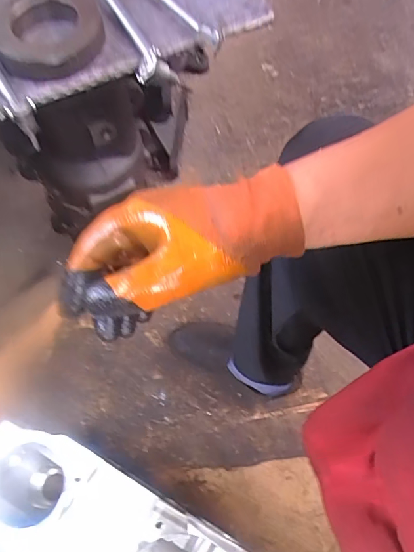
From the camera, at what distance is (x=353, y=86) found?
1205 millimetres

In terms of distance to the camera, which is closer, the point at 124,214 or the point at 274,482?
the point at 124,214

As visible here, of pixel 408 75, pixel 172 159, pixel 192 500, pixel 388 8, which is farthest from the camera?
pixel 388 8

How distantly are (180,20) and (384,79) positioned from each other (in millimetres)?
867

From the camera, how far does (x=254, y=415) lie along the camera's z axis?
0.757 m

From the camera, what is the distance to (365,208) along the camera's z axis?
0.312 metres

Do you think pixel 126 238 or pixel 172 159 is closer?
pixel 126 238

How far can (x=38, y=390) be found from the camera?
780 millimetres

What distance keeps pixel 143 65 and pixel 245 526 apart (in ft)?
2.210

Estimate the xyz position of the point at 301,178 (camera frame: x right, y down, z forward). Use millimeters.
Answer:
(61, -58, 297)

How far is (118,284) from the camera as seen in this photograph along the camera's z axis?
10.53 inches

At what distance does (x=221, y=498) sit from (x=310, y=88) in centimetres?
102.3

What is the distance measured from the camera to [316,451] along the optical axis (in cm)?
58.4

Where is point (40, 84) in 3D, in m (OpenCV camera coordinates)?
(-0.179, -0.192, 0.495)

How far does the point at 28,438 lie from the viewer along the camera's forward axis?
0.601m

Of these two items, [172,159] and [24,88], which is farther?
[172,159]

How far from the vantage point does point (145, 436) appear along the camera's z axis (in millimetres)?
732

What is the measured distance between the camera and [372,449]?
1.464ft

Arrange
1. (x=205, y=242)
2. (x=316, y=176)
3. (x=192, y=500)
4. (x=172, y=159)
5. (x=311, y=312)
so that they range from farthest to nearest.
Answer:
1. (x=172, y=159)
2. (x=192, y=500)
3. (x=311, y=312)
4. (x=316, y=176)
5. (x=205, y=242)

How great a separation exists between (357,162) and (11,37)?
0.393 meters

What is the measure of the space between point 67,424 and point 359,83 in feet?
3.595

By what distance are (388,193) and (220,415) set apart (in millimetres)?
554

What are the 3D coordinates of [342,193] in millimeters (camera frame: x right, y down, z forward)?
(91, -49, 305)
